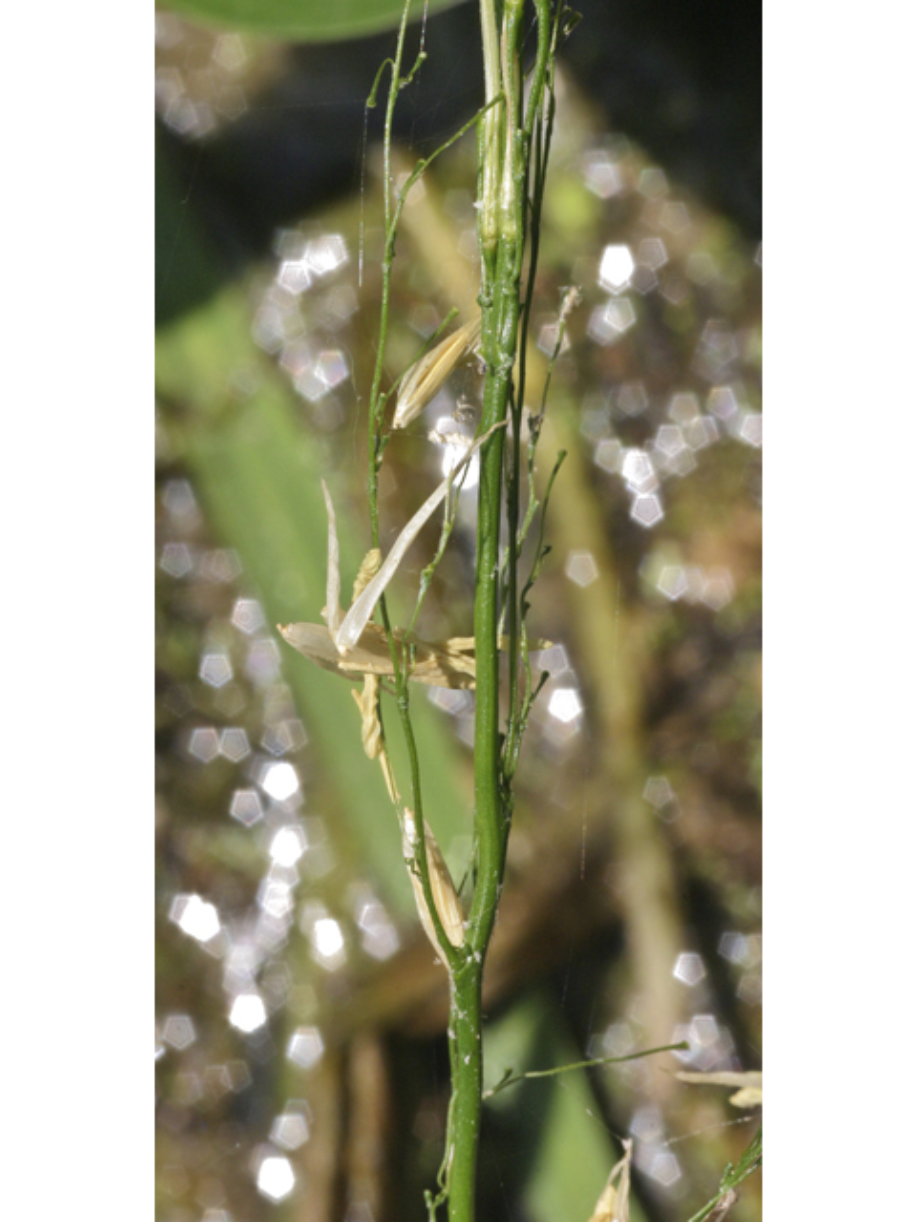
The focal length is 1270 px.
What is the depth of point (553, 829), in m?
0.15
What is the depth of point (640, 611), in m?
0.15
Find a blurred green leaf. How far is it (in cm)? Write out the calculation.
Pixel: (289, 547)
Edges: (163, 174), (409, 907)
Span in pixels = √((409 - 163)² + (907 - 174)²) = 773 px
Actual span ≈ 9.2 cm
Distance from the camera = focal length · actual span / span in pixels = 1270 · 9.2 / 773 = 15.1 cm
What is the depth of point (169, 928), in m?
0.15
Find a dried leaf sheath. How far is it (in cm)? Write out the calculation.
Pixel: (379, 655)
Edges: (277, 631), (472, 669)
Span in pixels = √((472 - 277)² + (669 - 631)²) = 199 px
Actual span ≈ 2.2 cm
Distance from the camera = focal length · actual span / span in pixels = 1270 · 2.2 / 199 = 14.0 cm
